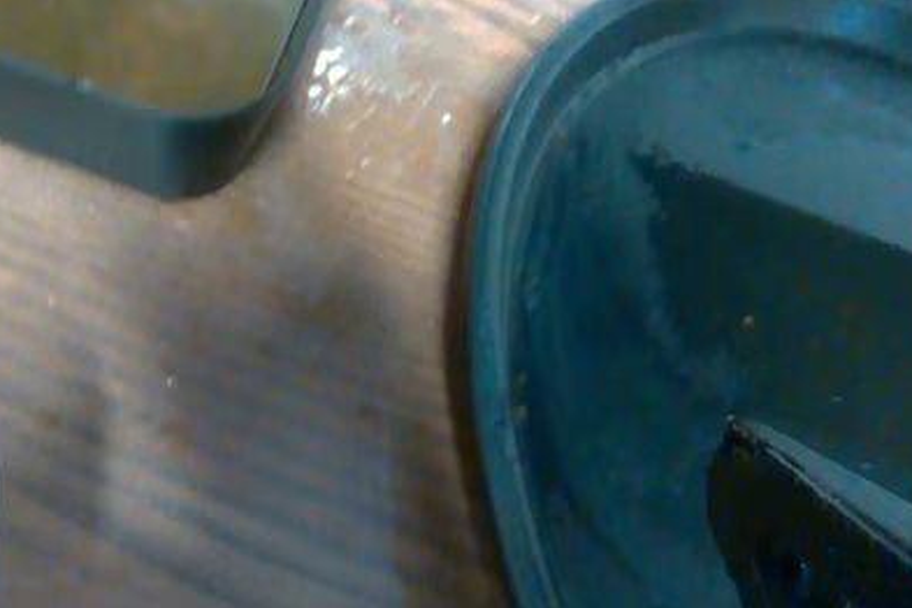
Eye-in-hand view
Query: how far left-right is the rectangular tray at 96,38 relative to the hand
Measure in cm. Count right as positive.
Result: -6.9
Query: My hand camera: how far up or down to the rectangular tray at 96,38 from my aim, in cm? Positive means up.
Result: 2.0
Query: How far forward along the tool axis does the rectangular tray at 96,38 sit relative to the gripper's fingertips, in cm?
Result: 13.2
